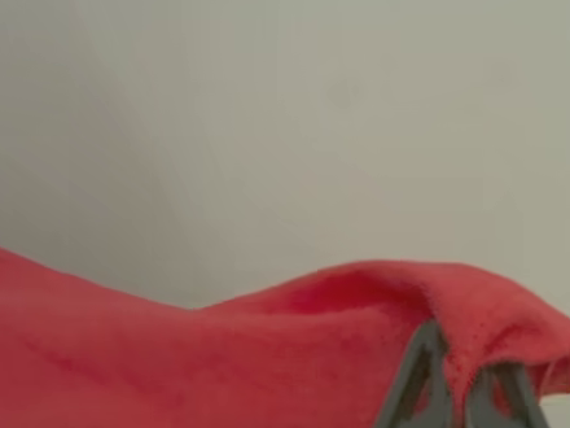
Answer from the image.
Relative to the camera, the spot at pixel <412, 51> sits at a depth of 30.5 centimeters.
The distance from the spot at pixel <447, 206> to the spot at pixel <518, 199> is 3.6 centimeters.
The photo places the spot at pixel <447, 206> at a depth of 31.4 centimeters.
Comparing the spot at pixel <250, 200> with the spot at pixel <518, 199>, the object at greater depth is the spot at pixel <250, 200>.
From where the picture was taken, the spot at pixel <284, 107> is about 33.8 centimeters away.
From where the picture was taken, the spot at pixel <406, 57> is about 30.7 centimeters away.
